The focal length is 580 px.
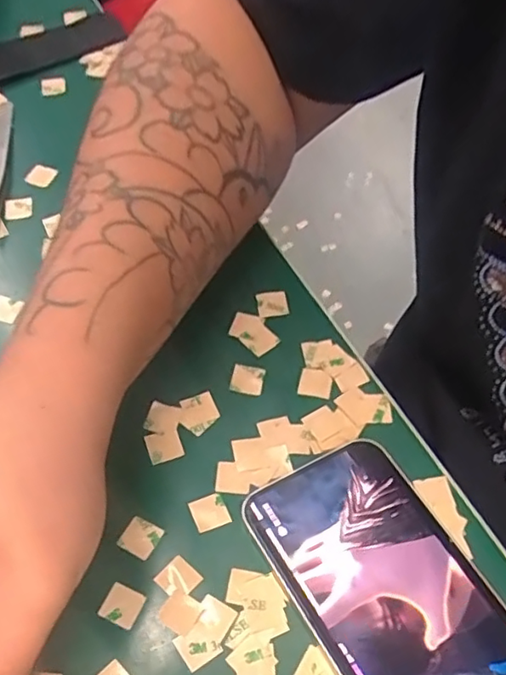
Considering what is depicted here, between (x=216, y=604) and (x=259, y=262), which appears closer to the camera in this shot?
(x=216, y=604)

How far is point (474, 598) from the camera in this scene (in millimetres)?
215

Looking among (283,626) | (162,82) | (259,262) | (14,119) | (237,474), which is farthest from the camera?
(14,119)

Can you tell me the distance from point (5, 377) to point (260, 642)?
0.14 metres

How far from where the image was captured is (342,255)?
1.46 meters

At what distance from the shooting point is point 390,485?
0.24 meters

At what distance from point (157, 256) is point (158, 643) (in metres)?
0.15

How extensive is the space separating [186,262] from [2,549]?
5.65 inches

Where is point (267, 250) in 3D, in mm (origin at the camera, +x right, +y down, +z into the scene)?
(7, -41, 332)

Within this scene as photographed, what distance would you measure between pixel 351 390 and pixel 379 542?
7.9 cm

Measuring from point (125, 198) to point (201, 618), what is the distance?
0.17m

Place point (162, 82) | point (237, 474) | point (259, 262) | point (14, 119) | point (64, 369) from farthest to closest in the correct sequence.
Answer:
point (14, 119) → point (259, 262) → point (162, 82) → point (237, 474) → point (64, 369)

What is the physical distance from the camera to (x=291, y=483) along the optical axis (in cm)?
24.4

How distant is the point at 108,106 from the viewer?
0.914 ft

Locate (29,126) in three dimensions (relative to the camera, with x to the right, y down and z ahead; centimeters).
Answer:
(-14.3, -12.5, 40.6)

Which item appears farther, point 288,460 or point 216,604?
point 288,460

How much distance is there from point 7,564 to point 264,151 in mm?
226

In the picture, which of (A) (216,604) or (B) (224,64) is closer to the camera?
(A) (216,604)

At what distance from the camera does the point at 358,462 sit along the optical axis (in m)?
0.25

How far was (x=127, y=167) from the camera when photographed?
10.04 inches

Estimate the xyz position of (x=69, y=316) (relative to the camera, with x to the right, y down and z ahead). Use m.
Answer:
(-0.063, -0.005, 0.203)

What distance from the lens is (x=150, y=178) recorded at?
255mm

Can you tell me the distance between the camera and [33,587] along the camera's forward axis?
152 mm
